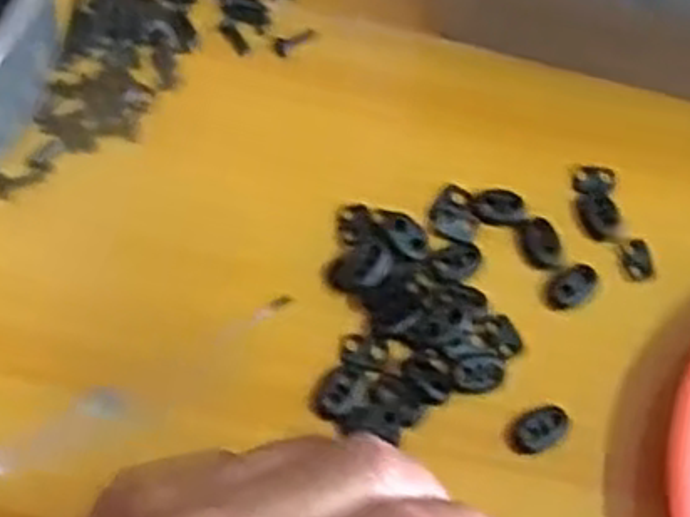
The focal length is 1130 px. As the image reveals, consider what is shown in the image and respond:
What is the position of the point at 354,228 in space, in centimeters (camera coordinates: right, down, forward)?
(0.4, -1.2, 44.5)

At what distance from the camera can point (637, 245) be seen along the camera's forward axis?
1.447ft

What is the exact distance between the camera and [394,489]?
29.0 cm

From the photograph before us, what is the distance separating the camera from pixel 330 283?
437mm

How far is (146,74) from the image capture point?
0.47 meters

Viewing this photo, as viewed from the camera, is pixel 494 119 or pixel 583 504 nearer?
pixel 583 504

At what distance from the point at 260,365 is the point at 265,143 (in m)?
0.09

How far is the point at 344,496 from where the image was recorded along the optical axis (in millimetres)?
284

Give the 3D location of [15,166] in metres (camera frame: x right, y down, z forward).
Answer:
(-0.129, -0.037, 0.455)

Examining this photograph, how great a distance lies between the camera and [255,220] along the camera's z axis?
1.473 ft

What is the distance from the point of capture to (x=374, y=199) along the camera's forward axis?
0.45m

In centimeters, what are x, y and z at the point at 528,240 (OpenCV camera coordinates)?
(7.3, -0.7, 44.2)

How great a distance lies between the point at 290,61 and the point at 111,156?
83 millimetres

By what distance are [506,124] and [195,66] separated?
5.23 inches

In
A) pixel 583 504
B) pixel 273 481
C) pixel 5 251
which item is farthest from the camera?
pixel 5 251

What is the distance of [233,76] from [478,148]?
10.6 cm

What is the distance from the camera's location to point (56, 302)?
44.2 cm

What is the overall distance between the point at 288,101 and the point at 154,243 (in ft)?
0.26

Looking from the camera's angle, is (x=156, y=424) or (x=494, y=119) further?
(x=494, y=119)

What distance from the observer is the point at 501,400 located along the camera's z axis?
1.377 feet

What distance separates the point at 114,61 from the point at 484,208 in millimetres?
165

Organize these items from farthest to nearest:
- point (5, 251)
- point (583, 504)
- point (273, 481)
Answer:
point (5, 251)
point (583, 504)
point (273, 481)
